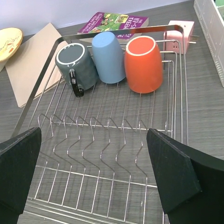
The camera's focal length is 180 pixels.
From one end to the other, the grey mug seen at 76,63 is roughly 117 millimeters.
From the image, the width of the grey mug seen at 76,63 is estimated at 82 millimeters.
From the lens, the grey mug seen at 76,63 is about 406 millimeters away.
